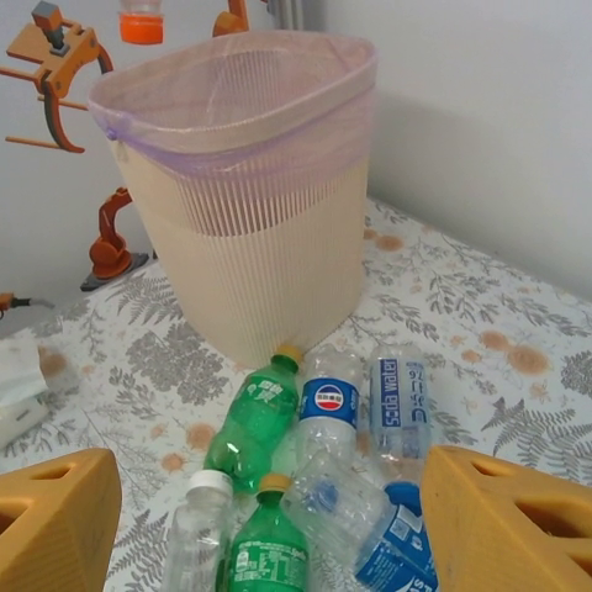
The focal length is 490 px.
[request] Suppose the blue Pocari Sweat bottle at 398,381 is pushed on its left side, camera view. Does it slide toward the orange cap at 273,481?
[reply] no
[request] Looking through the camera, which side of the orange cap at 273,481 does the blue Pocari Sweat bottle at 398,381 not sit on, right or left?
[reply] left
